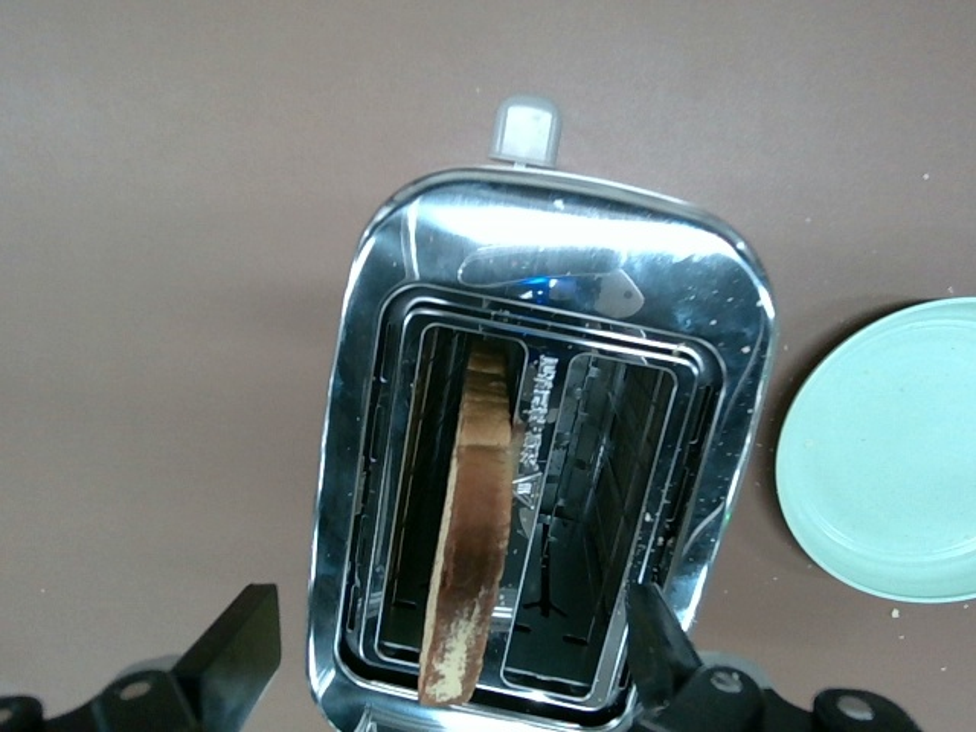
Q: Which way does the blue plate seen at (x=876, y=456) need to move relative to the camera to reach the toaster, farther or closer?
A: Closer.
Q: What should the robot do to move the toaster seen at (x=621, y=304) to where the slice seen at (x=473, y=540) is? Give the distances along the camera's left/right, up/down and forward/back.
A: Left by 4.8cm, down by 7.2cm, back by 2.1cm.
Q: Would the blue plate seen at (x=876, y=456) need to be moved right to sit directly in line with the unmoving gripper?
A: No.
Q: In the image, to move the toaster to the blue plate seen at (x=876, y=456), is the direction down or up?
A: Down.
